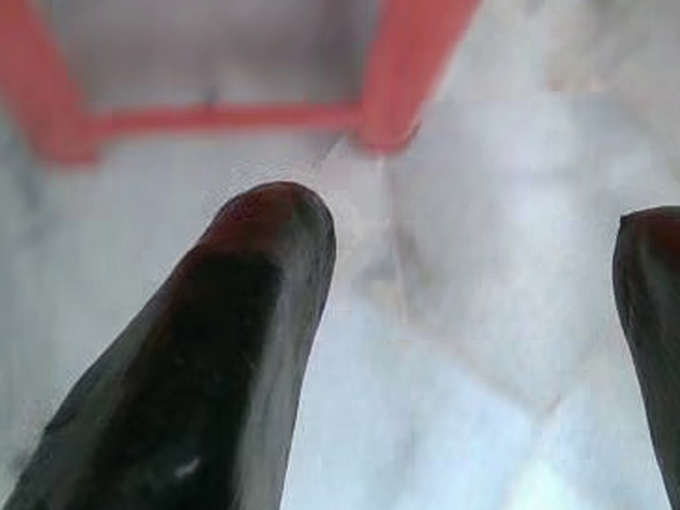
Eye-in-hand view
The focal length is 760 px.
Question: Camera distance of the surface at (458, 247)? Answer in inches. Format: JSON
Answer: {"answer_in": 28.2}

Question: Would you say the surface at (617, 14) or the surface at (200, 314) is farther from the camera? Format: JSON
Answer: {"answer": "surface at (617, 14)"}

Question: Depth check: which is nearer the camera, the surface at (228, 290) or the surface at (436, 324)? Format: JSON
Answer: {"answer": "surface at (228, 290)"}

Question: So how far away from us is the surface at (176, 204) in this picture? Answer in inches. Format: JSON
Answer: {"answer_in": 27.5}

